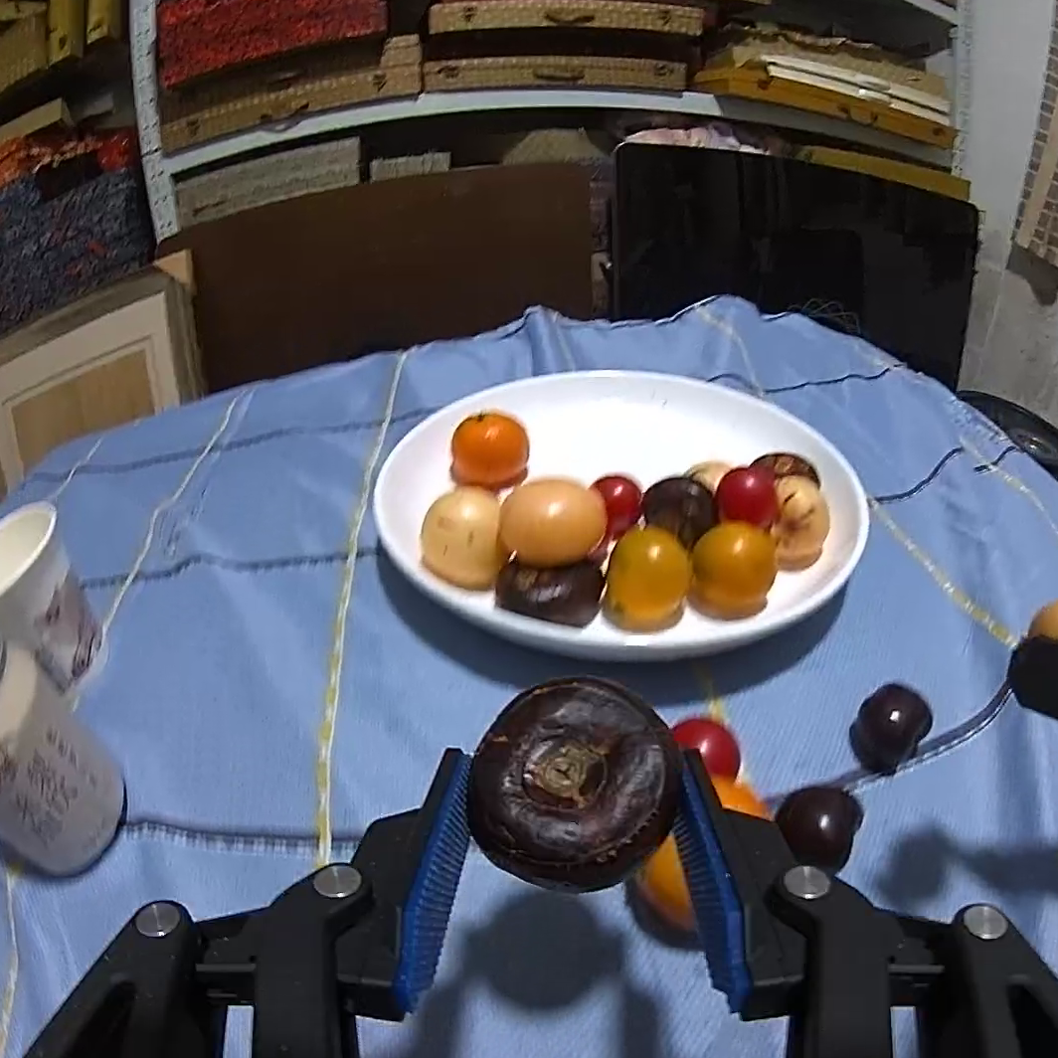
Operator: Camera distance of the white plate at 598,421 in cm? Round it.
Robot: 39 centimetres
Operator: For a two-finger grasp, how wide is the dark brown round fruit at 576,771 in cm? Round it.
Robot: 4 centimetres
